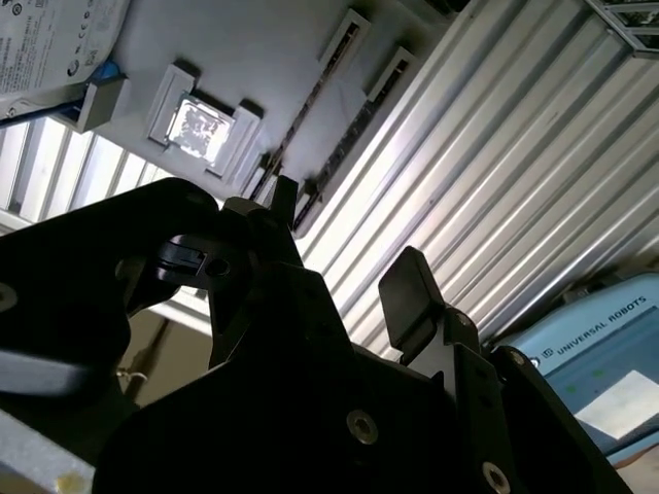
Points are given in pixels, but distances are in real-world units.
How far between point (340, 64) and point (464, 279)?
0.677 feet

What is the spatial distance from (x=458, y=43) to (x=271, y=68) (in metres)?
0.12

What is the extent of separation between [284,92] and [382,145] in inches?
3.09

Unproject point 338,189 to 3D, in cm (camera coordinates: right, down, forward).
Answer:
(0.7, -4.3, 30.9)

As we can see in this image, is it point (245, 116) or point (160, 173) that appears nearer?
point (245, 116)

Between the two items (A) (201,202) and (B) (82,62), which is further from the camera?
(B) (82,62)

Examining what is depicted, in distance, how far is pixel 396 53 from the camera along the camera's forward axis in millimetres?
240

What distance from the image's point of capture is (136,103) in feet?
0.89

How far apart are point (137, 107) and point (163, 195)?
21.2 cm

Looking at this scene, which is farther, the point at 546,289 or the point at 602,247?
the point at 546,289

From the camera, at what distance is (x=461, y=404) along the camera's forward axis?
7.7 cm

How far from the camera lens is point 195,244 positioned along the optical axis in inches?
3.76

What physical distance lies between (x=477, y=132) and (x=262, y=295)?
0.25 m

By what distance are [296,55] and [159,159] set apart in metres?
0.12

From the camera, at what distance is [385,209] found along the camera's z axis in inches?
12.60

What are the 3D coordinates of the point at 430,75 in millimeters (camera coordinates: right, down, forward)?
(69, -114, 271)

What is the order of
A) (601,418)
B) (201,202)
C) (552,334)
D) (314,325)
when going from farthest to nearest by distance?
(601,418), (552,334), (201,202), (314,325)

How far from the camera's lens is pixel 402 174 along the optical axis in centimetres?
30.5

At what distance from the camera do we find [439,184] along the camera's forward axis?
1.018 ft

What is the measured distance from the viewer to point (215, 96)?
26.9cm

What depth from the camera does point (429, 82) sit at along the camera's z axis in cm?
27.3

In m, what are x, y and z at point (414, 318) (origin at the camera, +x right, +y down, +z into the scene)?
(0.027, 0.023, 0.127)

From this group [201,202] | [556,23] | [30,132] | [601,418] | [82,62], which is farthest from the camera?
[601,418]
